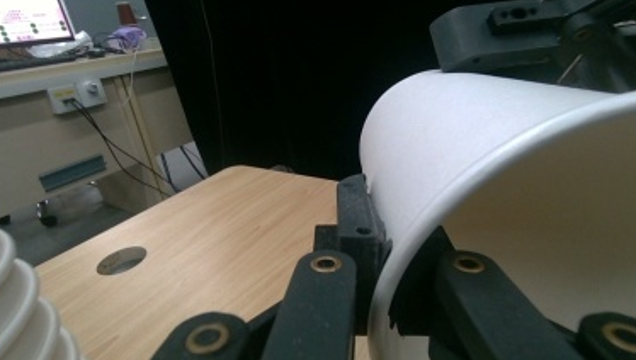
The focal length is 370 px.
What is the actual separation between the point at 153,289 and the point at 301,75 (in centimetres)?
115.3

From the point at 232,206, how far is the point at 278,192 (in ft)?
0.21

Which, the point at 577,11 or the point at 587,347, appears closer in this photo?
the point at 587,347

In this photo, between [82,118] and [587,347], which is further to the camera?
[82,118]

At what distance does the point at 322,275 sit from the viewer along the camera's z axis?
0.07 meters

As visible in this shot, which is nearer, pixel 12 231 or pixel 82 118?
pixel 82 118

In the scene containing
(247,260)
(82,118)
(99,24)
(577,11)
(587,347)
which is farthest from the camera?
(99,24)

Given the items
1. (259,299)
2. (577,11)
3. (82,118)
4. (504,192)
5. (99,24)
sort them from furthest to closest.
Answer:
(99,24), (82,118), (259,299), (504,192), (577,11)

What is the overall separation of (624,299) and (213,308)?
0.29 metres

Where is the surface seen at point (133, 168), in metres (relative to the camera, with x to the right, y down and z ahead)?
(-0.776, -0.046, 1.590)

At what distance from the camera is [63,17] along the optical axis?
1.60 metres

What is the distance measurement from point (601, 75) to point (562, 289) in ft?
0.27

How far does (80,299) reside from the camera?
355 millimetres

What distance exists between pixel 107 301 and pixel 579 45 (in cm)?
39.7

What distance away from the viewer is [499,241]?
15.1 cm

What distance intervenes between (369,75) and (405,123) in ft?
3.84

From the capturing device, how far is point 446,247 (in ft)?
0.26

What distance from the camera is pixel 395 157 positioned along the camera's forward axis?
0.10 meters

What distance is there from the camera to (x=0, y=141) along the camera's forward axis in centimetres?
119.9

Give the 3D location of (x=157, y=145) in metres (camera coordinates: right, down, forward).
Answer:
(-0.689, -0.150, 1.619)

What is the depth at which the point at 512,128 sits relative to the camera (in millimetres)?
67

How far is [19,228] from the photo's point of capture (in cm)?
184.9

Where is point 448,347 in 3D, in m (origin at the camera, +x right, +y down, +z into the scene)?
(0.026, 0.033, 0.071)
